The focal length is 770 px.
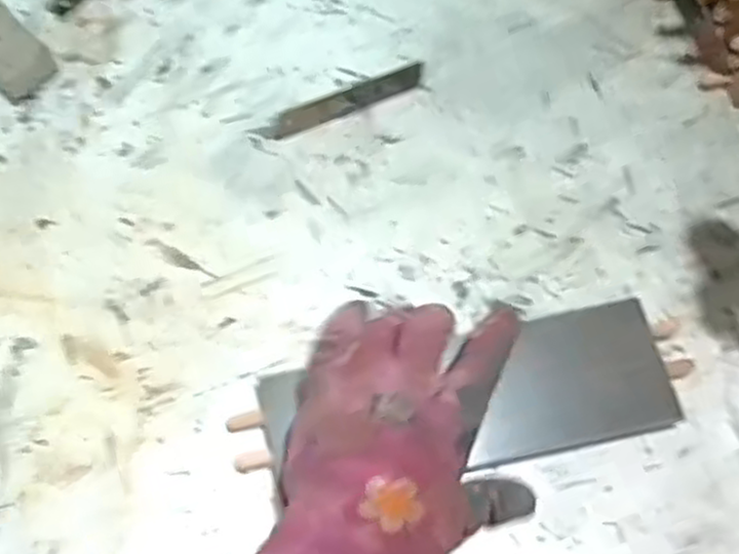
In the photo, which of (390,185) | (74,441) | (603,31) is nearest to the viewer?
(74,441)

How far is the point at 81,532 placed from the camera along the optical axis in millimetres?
374

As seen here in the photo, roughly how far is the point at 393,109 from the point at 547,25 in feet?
0.39

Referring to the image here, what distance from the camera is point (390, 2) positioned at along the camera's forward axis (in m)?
0.50

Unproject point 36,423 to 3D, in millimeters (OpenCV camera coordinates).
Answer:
(-173, 76, 390)

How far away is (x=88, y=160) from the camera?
0.44m

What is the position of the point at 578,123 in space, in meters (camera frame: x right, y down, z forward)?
(0.124, -0.092, 0.476)

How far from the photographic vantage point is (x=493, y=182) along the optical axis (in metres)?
0.46

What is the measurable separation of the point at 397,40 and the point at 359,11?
1.27 inches

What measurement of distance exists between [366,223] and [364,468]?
160mm

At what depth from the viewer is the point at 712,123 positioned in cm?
48.4

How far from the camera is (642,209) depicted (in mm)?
459

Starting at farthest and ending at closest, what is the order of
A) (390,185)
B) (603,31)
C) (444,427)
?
(603,31) → (390,185) → (444,427)

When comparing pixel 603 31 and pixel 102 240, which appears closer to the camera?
pixel 102 240

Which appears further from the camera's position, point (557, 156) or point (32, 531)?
point (557, 156)

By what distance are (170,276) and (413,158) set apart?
15.6cm

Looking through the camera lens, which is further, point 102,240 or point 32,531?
point 102,240

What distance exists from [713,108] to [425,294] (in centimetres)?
21.8

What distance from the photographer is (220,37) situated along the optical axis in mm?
478

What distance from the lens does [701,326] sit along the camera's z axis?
434mm

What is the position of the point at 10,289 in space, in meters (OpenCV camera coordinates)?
(-0.198, 0.007, 0.413)

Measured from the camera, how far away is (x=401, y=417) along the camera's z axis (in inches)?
13.43

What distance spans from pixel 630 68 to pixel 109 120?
1.059ft
